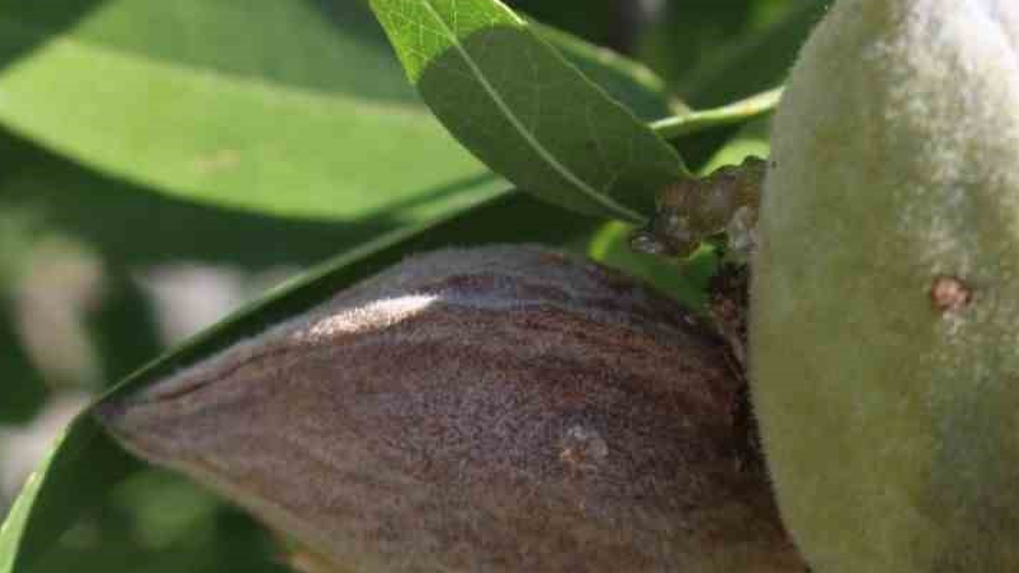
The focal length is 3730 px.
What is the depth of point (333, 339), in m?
0.219
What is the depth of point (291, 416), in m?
0.221
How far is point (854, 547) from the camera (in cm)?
20.3
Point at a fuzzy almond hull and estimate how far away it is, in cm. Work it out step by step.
Position in the image: (488, 434)
Edge pixels: (114, 399), (764, 475)
Span in the image = sqrt((764 - 114)^2 + (475 - 399)^2) = 654 px
Actual span: about 3.8 cm
Depth = focal length * actual span / span in the image = 3730 * 3.8 / 654 = 21.7 cm
